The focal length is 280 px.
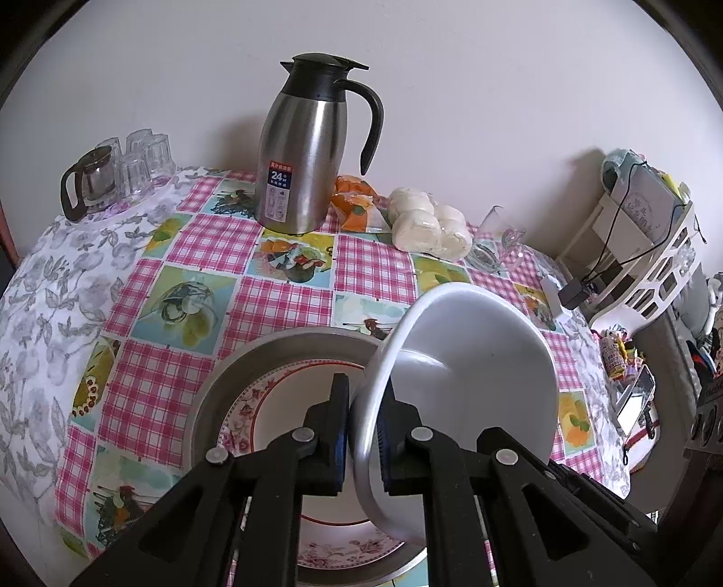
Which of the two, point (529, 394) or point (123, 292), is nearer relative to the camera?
point (529, 394)

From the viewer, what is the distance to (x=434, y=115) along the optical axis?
44.2 centimetres

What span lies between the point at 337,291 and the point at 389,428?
0.300 meters

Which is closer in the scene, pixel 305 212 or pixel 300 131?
pixel 300 131

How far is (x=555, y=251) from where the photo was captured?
0.713 meters

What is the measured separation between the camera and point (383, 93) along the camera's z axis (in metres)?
0.409

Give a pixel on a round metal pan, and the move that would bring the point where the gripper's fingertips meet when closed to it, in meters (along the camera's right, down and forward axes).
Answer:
(270, 347), offset (-0.078, -0.002, 0.103)

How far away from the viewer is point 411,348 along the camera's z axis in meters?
0.148

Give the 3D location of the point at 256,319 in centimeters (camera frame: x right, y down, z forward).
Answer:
(-12.2, 1.1, 31.2)

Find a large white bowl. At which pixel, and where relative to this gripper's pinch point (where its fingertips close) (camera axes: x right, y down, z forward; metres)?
[473, 361], offset (0.066, -0.005, 0.019)

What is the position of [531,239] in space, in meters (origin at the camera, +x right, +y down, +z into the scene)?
(0.501, -0.207, 0.680)

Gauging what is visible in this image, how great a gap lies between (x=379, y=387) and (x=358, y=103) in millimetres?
542

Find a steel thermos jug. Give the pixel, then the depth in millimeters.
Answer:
[302, 148], 315 millimeters

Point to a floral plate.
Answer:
(280,406)

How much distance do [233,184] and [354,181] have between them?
0.237m

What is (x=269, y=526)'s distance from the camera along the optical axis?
4.3cm

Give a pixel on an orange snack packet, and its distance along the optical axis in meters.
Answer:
(355, 202), 0.439 meters

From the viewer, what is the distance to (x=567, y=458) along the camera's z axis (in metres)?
0.299

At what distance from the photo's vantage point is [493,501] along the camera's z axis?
0.055 meters

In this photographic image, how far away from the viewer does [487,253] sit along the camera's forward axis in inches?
18.99

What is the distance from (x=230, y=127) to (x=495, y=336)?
1.953 feet

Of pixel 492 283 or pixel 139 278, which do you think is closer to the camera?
pixel 139 278
